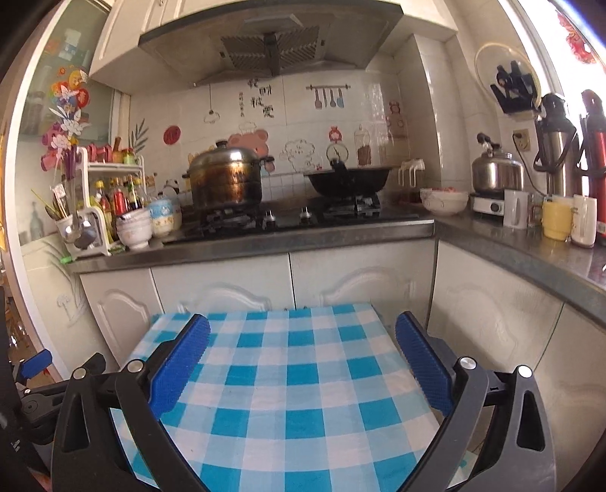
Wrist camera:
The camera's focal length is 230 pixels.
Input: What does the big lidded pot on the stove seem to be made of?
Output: Shiny metal, probably stainless steel
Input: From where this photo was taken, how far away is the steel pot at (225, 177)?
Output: about 0.668 m
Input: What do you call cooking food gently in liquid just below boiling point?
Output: Simmering
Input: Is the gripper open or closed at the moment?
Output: The gripper is open.
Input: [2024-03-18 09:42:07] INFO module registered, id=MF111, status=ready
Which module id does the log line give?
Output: MF111
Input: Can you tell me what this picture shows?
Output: It shows a kitchen with pots on a stove, white cupboards and a checked cloth in front, seen between two gripper fingers.
